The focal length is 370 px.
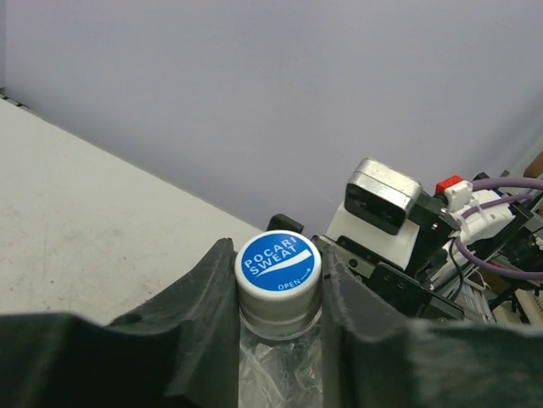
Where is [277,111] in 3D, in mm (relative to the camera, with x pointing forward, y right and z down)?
(715, 14, -178)

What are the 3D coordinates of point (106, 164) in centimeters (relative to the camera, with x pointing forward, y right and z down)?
(74.6, -32.5, -7.8)

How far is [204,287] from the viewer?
0.091 metres

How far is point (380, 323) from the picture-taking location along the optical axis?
0.224ft

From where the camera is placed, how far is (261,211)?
0.843 meters

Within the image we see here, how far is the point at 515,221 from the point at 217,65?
0.568m

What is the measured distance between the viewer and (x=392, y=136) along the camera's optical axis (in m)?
0.703

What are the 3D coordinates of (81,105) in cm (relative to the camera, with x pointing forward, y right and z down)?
(79.4, -39.7, -20.6)

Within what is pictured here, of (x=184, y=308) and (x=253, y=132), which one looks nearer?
(x=184, y=308)

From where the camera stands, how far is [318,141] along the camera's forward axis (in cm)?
73.0

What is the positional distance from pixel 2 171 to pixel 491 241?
791mm

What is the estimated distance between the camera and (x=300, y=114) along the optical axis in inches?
27.89

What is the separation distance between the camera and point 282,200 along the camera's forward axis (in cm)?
81.8

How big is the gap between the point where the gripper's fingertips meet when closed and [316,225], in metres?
0.695

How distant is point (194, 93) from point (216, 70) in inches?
2.64

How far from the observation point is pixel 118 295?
0.551 m

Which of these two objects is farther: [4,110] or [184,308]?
[4,110]

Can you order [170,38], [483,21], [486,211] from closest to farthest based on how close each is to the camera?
[486,211] → [483,21] → [170,38]

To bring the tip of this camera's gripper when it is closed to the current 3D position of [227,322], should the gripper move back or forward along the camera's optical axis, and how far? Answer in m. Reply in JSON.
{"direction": "back", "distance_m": 0.078}

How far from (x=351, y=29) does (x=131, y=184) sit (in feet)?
1.640

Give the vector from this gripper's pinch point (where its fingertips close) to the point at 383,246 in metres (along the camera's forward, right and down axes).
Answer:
(0.099, 0.073, 0.010)

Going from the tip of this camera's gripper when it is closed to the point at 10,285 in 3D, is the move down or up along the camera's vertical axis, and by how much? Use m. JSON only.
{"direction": "down", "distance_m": 0.088}

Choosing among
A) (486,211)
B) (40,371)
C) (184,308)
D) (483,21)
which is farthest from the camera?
(483,21)

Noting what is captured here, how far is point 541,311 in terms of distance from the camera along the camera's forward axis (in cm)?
210.6

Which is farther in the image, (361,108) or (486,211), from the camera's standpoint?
(361,108)

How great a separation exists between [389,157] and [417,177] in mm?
78

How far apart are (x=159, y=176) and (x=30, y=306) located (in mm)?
412
